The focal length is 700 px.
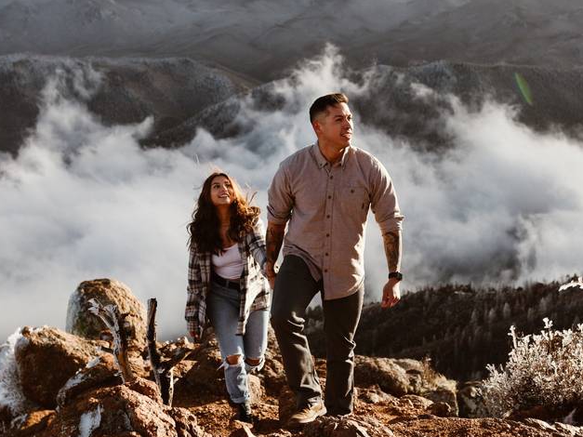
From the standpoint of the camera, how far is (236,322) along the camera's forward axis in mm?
4359

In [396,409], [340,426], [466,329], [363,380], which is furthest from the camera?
[466,329]

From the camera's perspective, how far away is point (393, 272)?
3.99 m

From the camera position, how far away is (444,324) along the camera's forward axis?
2325 inches

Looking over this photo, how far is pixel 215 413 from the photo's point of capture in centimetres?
477

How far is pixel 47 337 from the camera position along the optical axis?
18.5ft

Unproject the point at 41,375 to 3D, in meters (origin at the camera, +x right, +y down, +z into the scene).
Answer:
(-1.99, 1.25, 5.60)

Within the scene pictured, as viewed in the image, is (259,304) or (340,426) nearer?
(340,426)

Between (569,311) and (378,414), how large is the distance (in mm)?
43428

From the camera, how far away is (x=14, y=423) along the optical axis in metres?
4.72

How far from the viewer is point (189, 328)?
4.37 meters

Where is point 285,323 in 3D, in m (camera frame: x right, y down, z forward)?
(-0.03, 0.59, 3.98)

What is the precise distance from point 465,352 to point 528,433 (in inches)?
1788

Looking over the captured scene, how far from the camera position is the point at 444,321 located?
197ft

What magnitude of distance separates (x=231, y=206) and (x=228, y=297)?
22.8 inches

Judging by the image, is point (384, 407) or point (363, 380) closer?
point (384, 407)

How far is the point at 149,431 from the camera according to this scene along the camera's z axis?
103 inches

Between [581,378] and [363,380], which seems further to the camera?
[363,380]

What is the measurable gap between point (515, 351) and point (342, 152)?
2374 millimetres

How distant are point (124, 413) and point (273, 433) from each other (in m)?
1.14

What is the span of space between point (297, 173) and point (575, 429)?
6.72 feet

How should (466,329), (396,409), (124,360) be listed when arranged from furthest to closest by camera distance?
1. (466,329)
2. (396,409)
3. (124,360)

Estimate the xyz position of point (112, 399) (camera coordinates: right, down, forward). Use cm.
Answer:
(-72, 73, 283)
